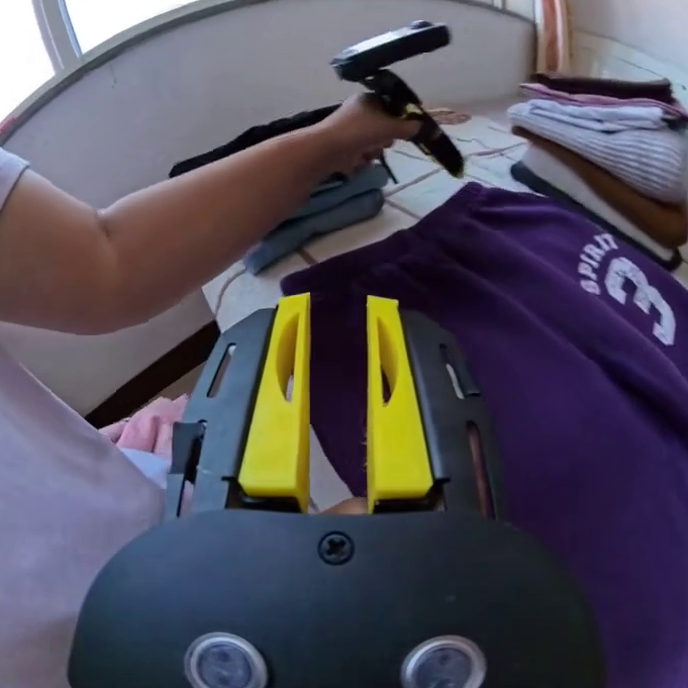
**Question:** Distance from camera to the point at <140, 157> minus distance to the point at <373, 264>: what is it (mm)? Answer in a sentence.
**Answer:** The offset in depth of the point at <140, 157> relative to the point at <373, 264> is 207 mm.

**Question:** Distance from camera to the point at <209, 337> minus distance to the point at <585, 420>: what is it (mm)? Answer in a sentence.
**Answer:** The offset in depth of the point at <209, 337> relative to the point at <585, 420> is 928 mm.

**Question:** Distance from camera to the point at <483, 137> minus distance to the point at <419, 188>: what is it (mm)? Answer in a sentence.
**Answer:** The offset in depth of the point at <483, 137> relative to the point at <419, 188> is 110 mm.

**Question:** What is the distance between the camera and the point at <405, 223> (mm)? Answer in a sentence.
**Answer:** The z-distance from the camera to the point at <405, 223> is 420 mm.

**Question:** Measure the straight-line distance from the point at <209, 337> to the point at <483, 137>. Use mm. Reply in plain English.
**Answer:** Straight-line distance, the point at <209, 337> to the point at <483, 137>: 1195 mm.

